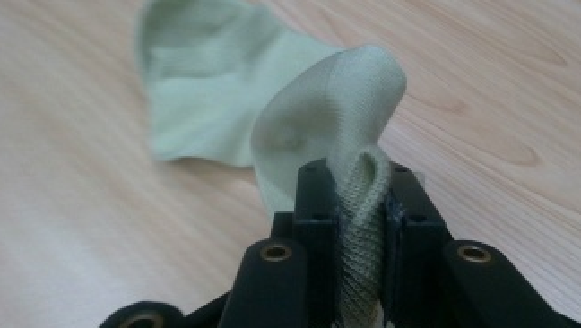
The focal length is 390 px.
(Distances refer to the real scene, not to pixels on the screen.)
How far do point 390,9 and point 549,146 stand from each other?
114mm

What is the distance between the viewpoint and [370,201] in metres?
0.087

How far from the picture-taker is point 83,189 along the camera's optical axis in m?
0.186

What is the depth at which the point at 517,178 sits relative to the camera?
177 mm

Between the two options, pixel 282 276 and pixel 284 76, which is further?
pixel 284 76

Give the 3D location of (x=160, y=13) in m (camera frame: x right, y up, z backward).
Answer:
(-0.062, 0.072, -0.193)

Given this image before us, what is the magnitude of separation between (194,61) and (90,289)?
0.116 metres

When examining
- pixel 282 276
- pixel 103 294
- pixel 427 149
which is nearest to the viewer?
pixel 282 276

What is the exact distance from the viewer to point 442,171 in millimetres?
180

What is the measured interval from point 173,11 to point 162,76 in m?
0.033

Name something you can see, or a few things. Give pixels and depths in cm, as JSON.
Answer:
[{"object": "held sock", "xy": [355, 95], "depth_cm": 10.0}]

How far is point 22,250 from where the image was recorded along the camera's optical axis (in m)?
0.175

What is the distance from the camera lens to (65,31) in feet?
0.756

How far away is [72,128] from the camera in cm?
20.1

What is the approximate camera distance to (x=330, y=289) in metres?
0.077

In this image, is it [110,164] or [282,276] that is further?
[110,164]

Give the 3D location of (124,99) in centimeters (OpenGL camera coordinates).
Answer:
(-8.5, 3.3, -20.7)

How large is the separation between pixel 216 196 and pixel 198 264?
0.103 ft
